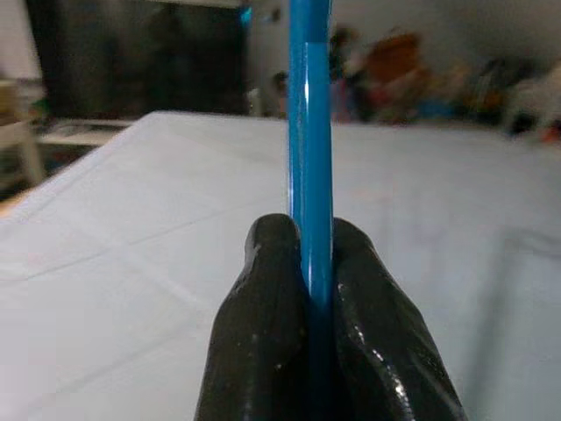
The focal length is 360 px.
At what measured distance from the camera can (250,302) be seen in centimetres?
6.2

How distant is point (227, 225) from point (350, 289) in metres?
0.291

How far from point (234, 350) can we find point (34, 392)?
0.187 m

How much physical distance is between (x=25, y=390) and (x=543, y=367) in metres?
0.292

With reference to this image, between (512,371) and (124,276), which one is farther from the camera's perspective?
(124,276)

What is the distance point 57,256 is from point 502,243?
40.6cm

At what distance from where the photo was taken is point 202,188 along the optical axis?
427 millimetres

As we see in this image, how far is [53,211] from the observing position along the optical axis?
35.3cm

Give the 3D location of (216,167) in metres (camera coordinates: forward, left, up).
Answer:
(0.495, 0.092, 0.058)

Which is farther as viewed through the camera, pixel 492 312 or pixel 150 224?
pixel 150 224

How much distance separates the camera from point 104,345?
21.0 cm

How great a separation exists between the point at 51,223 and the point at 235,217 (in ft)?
0.568

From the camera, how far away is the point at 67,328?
0.723 ft

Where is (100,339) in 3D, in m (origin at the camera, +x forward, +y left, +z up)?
(0.214, 0.111, -0.080)

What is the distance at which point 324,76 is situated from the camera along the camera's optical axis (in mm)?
83

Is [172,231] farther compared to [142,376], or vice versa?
[172,231]

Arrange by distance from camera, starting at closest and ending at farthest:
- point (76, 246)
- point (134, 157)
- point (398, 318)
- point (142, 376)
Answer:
point (398, 318) → point (142, 376) → point (76, 246) → point (134, 157)

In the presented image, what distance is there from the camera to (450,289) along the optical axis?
27.6cm

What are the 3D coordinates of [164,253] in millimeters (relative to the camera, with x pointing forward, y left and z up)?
(300, 101, -38)

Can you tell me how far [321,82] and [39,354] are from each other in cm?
22.2

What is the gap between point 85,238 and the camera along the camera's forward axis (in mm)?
313

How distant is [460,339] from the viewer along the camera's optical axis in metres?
0.229

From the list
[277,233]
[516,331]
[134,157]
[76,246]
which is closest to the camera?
[277,233]
